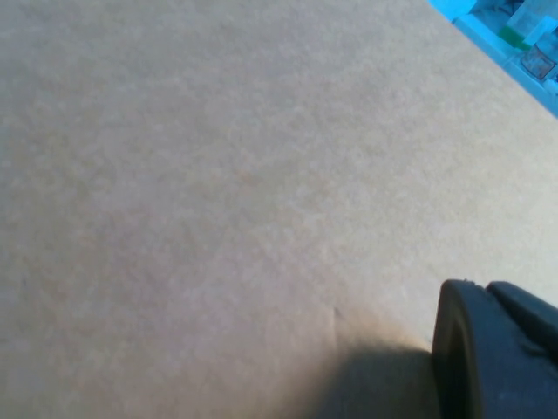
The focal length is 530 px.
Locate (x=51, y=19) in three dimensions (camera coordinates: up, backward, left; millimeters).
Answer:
(71, -191, 79)

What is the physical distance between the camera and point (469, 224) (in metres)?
0.205

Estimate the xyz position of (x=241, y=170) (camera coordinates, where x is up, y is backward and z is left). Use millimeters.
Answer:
(16, -179, 11)

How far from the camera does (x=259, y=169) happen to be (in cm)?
18.2

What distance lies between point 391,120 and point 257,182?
79 mm

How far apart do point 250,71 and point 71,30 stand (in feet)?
0.220

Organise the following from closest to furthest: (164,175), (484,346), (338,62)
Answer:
(484,346)
(164,175)
(338,62)

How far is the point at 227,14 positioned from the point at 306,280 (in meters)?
0.132

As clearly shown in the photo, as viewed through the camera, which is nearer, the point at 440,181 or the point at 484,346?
the point at 484,346

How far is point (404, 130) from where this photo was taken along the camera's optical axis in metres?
0.226

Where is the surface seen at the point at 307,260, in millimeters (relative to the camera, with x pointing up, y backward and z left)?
(-14, -165, -11)

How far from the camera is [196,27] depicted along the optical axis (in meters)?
0.218

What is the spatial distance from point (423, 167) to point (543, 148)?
0.085 meters

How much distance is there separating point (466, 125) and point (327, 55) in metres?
0.072

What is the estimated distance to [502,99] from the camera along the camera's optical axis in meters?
0.274

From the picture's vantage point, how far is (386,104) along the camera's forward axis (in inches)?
9.15

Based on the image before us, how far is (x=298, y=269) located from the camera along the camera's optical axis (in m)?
0.162

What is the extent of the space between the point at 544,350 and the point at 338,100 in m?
0.154

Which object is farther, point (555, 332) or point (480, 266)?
point (480, 266)

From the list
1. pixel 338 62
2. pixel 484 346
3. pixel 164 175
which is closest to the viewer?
pixel 484 346

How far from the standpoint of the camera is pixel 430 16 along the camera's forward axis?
0.299 m

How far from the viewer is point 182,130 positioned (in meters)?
0.181

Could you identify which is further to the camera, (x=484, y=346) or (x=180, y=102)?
(x=180, y=102)
